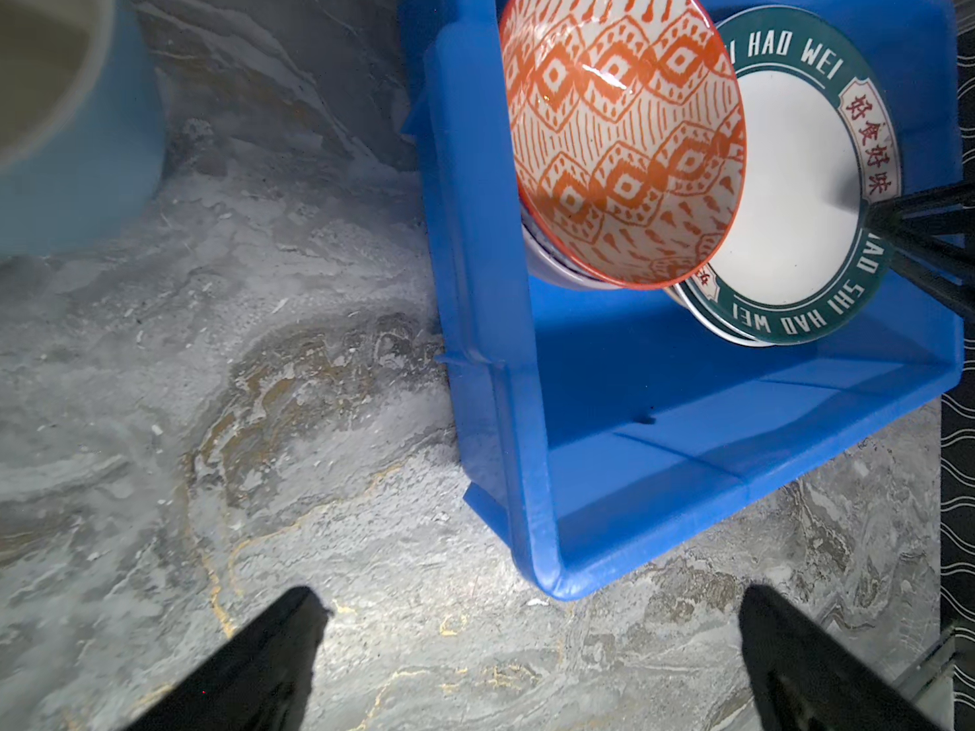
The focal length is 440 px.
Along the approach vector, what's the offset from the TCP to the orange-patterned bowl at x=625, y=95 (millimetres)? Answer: 174 millimetres.
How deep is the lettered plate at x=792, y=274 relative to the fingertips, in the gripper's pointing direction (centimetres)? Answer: 21.2 centimetres.
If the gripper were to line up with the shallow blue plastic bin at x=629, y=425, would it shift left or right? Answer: Right.
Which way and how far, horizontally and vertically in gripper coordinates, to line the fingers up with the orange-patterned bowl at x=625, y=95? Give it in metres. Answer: Right: 0.046 metres; up: 0.096 metres.
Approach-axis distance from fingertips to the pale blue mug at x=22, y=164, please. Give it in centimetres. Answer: 2.2 centimetres.
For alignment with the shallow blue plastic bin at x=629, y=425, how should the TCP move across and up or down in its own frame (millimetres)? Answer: Right: 64 millimetres; down: 74 millimetres.
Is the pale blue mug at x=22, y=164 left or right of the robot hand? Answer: Left.
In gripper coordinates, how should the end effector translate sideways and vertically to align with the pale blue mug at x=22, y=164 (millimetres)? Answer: Left: 88 millimetres; up: 81 millimetres.
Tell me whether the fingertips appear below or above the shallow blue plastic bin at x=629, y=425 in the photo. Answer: Below.
